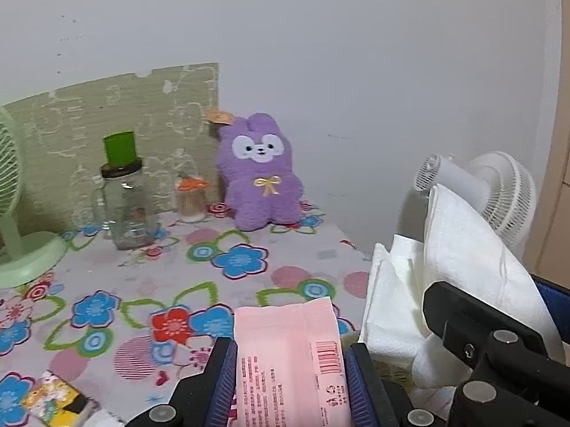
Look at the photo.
To crop the purple plush toy out of this picture while leaving the green lid in, which edge, right or left, should the crop come from?
Answer:
right
Which word wrongly describes where the green lid is relative to the purple plush toy, right or left?
Answer:
right
In which direction, left or right, would the white fan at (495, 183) travel across the frame if it were taken away from the middle?
Answer:
right
